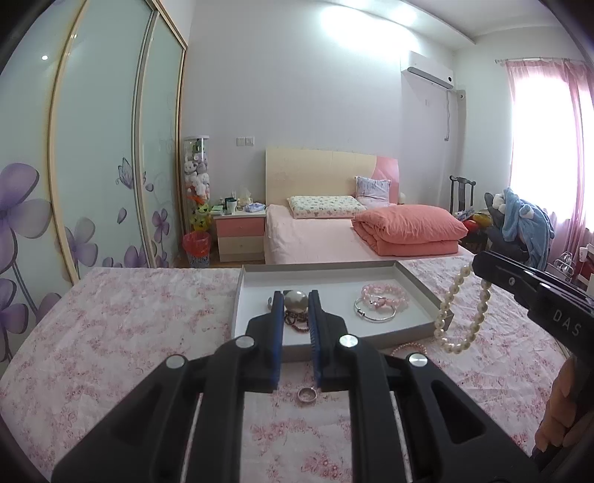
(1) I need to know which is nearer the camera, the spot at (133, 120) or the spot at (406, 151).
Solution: The spot at (133, 120).
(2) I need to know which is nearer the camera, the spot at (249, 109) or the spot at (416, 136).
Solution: The spot at (249, 109).
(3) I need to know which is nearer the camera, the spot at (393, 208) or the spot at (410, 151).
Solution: The spot at (393, 208).
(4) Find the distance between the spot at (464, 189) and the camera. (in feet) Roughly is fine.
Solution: 7 feet.
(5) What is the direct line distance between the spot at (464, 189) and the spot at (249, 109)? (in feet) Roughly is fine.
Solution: 8 feet.
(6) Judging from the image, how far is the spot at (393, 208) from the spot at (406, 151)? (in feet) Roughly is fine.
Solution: 5 feet.
